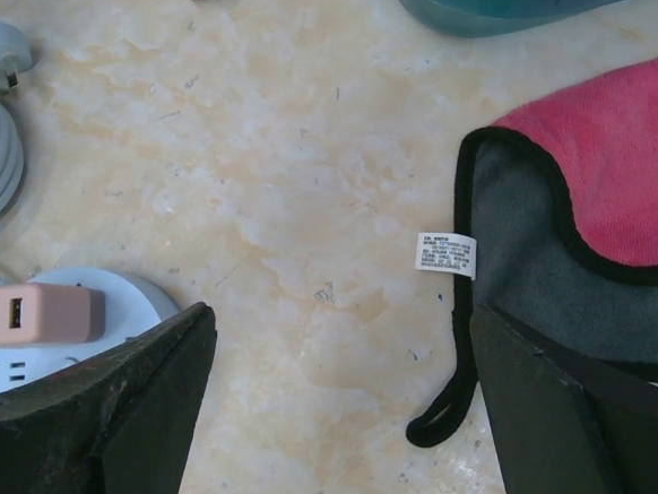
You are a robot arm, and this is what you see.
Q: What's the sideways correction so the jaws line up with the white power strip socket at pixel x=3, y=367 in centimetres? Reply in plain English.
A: 17.5 cm to the left.
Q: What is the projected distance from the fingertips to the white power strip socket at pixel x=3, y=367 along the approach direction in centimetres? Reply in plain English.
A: Roughly 3.0 cm ahead of the tips.
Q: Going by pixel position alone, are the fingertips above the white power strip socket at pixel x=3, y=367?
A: Yes.
